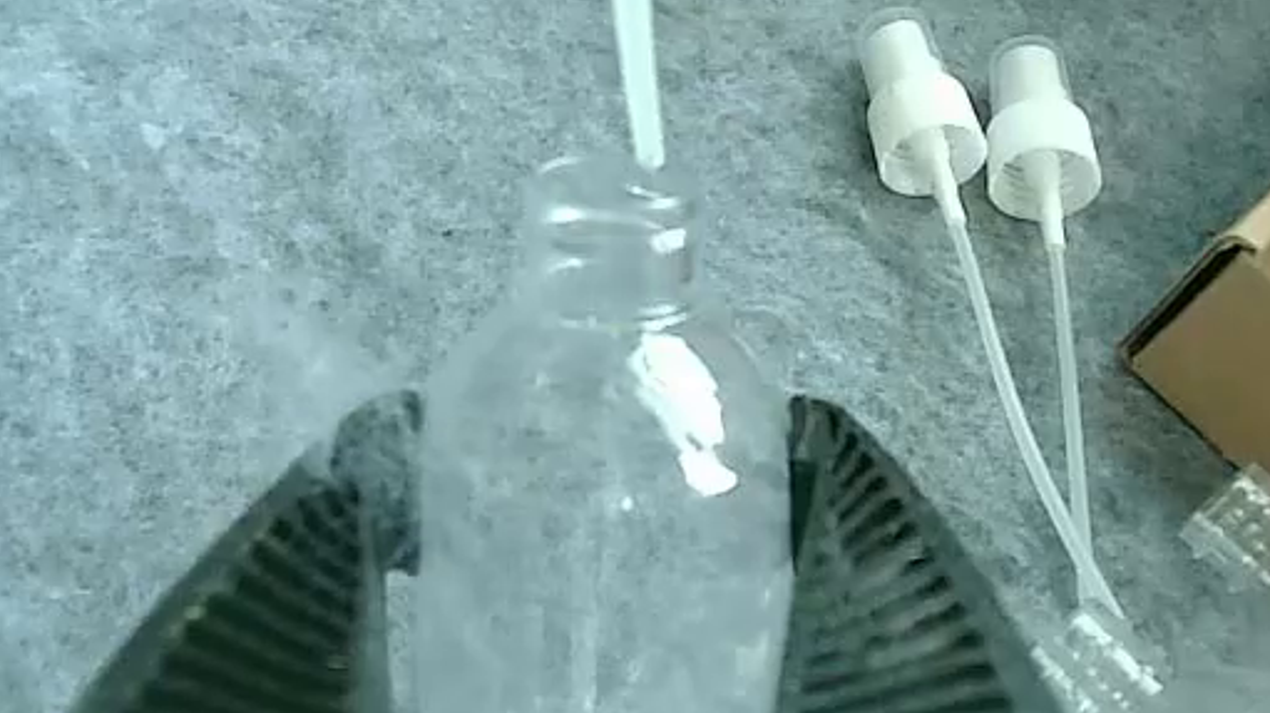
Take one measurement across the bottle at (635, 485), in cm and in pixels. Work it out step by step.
True size ≈ 3.7 cm
Opposite edges: (423, 485), (786, 485)
Apparent size = 786 - 423 = 363 px
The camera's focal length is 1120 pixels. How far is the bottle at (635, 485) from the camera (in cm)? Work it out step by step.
Depth = focal length * true size / apparent size = 1120 * 3.7 / 363 = 11.4 cm
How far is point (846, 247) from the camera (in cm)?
23.5
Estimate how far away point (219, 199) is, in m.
0.218
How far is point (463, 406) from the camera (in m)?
0.114
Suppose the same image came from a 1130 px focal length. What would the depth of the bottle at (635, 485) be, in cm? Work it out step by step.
Depth = focal length * true size / apparent size = 1130 * 3.7 / 363 = 11.5 cm
